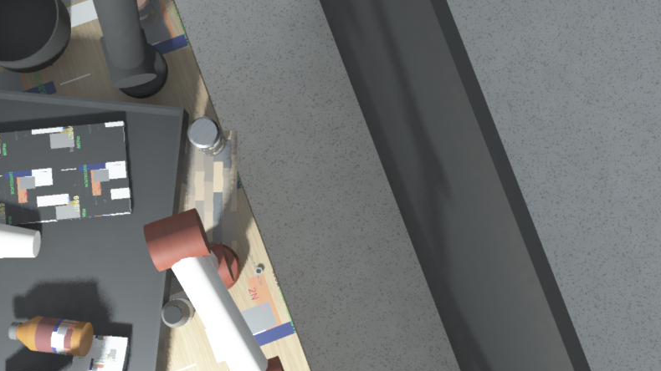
depth at the book at (59, 174)	164 cm
measured distance the box at (102, 361) to the cup at (6, 241)	26 cm
the bottle at (53, 335) camera depth	155 cm
the box at (102, 361) vs point (288, 233) farther	Point (288, 233)
depth of point (573, 322)	232 cm
depth difference (point (399, 168) farther than the cup at (6, 241))	45 cm
distance from the bottle at (53, 335) to point (573, 322)	133 cm
